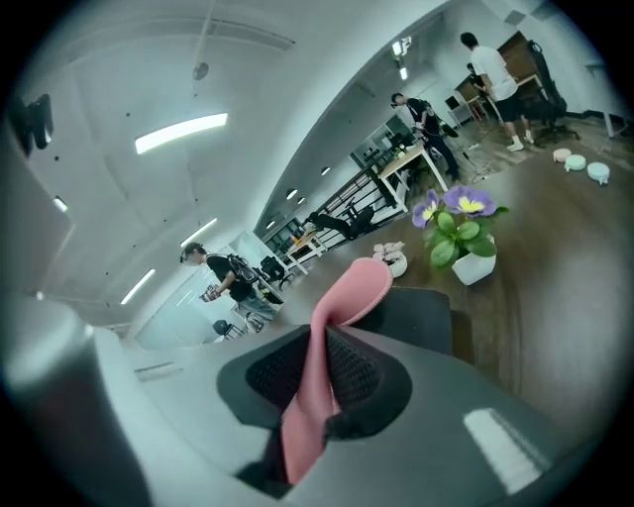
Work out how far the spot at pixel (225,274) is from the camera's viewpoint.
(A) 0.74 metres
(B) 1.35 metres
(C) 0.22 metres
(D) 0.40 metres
(B)
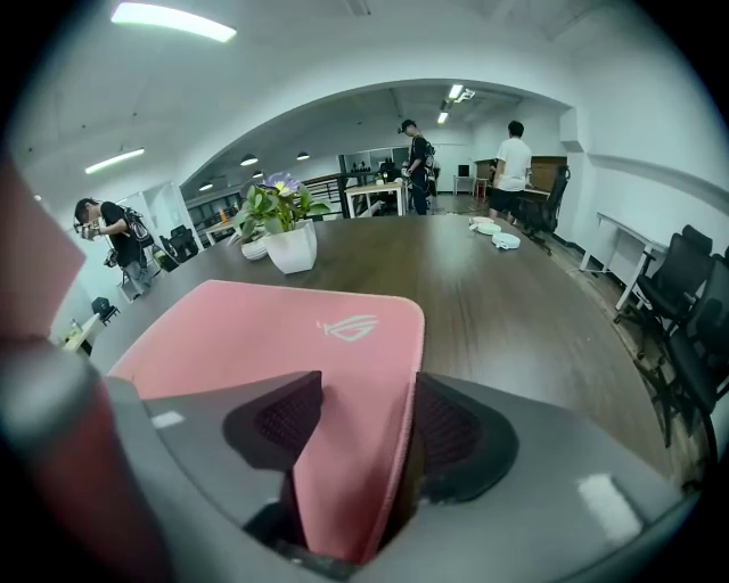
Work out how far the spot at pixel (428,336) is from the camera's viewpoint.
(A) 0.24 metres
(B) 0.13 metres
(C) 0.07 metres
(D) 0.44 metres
(B)
